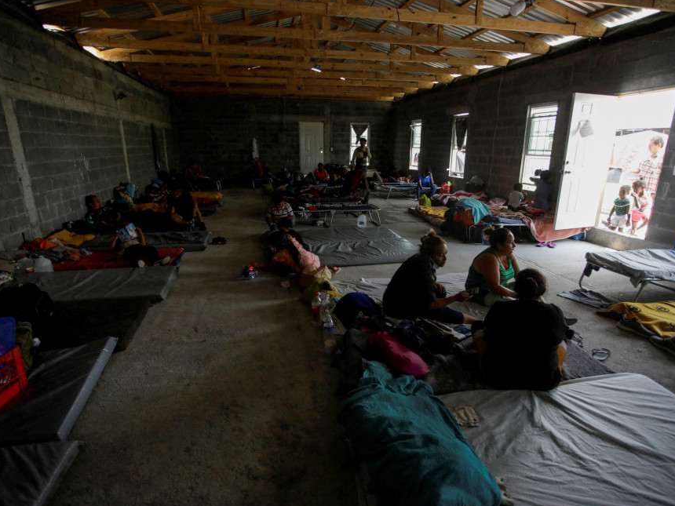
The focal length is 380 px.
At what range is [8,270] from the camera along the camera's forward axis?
4427 mm

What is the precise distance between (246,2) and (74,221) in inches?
180

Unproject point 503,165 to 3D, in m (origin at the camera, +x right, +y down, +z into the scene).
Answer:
(3.95, -2.09, 8.90)

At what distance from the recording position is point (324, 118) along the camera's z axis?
598 inches

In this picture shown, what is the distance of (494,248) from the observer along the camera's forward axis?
135 inches

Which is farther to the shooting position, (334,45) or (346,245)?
(334,45)

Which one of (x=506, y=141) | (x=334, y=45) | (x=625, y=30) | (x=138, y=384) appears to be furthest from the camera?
(x=334, y=45)

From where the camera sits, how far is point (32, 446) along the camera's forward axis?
202cm

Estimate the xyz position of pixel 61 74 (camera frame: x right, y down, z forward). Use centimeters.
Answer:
(-457, -297, 639)

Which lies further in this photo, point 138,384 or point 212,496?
point 138,384

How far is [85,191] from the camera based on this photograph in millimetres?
7198

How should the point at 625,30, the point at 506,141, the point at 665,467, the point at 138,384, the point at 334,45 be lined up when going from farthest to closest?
the point at 334,45 → the point at 506,141 → the point at 625,30 → the point at 138,384 → the point at 665,467

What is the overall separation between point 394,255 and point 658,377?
11.0 feet

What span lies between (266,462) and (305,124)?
14.5 m

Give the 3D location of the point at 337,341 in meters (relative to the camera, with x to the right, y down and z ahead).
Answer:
(0.01, 0.73, 3.14)

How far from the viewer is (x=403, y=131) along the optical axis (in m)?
14.7

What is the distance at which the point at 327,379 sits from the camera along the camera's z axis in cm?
277

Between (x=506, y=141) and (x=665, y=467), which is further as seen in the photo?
(x=506, y=141)

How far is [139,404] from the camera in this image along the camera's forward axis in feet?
8.27

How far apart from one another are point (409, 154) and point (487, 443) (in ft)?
43.8

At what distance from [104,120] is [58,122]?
2.03 meters

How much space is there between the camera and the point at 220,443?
86.3 inches

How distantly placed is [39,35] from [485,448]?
7703mm
